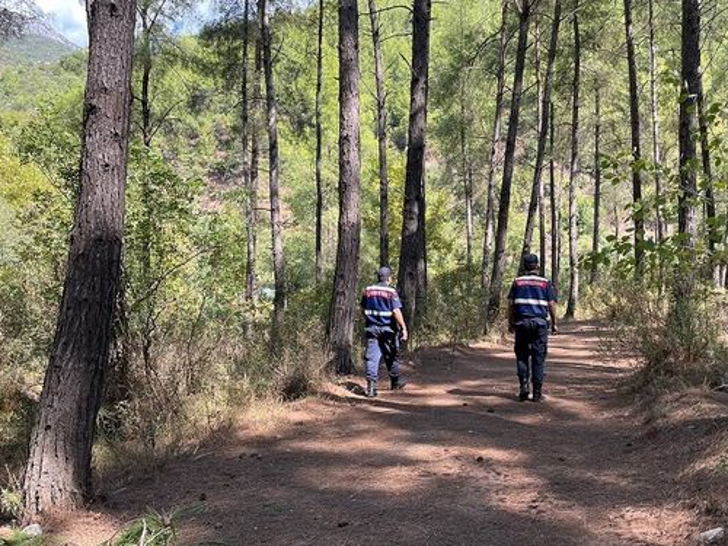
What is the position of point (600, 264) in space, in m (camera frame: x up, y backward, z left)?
(0.06, -4.31, -1.60)

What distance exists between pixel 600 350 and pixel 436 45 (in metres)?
25.2

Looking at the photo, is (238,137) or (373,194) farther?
(373,194)

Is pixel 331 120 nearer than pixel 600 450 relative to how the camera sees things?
No

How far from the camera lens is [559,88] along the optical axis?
23228mm

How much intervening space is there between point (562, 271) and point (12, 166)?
117 feet

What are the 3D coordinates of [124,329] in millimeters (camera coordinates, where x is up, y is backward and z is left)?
(-599, -7006, 2519)

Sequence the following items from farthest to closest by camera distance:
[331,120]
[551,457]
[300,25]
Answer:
[331,120] → [300,25] → [551,457]

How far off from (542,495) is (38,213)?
9.76 metres

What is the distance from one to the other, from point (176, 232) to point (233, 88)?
11452 mm

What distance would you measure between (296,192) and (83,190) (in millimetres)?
33957

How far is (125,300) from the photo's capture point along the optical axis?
7759mm

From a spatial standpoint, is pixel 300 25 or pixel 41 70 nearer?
pixel 300 25

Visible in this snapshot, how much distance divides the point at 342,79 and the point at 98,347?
6.13 meters

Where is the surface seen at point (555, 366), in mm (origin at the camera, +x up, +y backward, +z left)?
(-1634, -11241, -3358)

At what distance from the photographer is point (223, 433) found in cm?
680

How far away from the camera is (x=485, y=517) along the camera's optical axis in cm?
434

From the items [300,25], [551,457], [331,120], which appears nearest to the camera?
[551,457]

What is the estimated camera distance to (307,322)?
1041cm

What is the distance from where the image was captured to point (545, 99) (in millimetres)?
17786

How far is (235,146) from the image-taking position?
28752mm

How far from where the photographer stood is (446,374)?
35.1ft

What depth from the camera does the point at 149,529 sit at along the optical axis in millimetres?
3934
